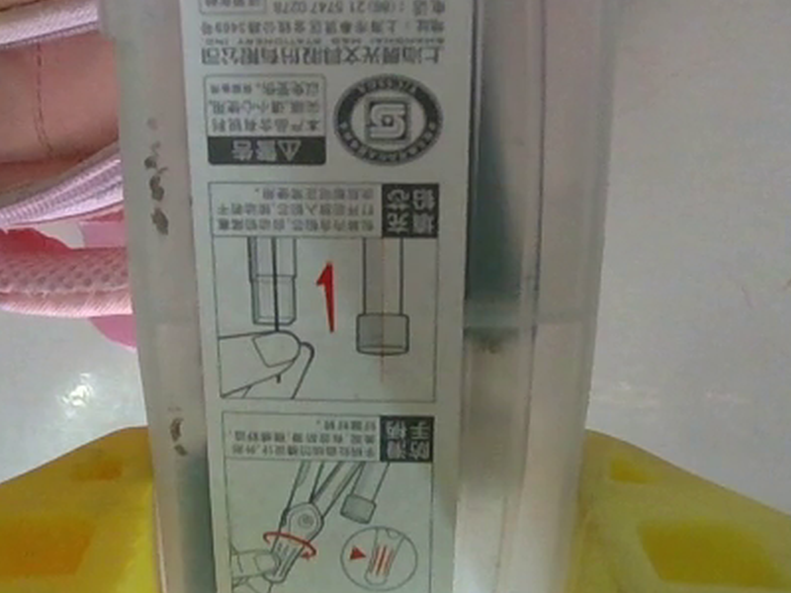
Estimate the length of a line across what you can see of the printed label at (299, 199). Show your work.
True size ≈ 2.5 cm
Endpoints: (194, 199), (465, 199)
Size in pixels = 465 - 194 = 271 px
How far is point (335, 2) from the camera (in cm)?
6.6
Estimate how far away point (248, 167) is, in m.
0.070
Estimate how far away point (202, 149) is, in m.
0.070
